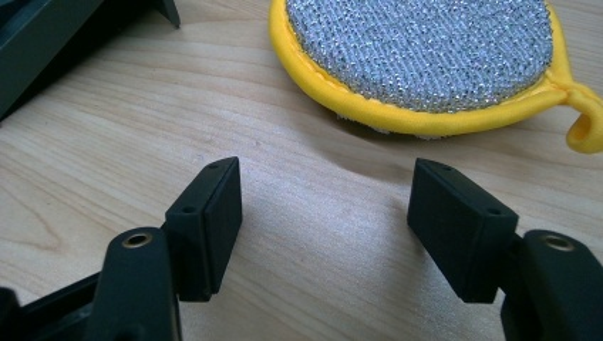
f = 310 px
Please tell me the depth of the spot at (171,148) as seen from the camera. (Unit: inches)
4.8 in.
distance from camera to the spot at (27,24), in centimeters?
11.4 cm.
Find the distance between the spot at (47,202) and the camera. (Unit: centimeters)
11.2 cm.
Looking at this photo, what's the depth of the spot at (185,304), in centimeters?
9.7 cm.
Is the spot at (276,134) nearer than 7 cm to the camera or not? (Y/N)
N.
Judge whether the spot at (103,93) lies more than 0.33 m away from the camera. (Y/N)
N.
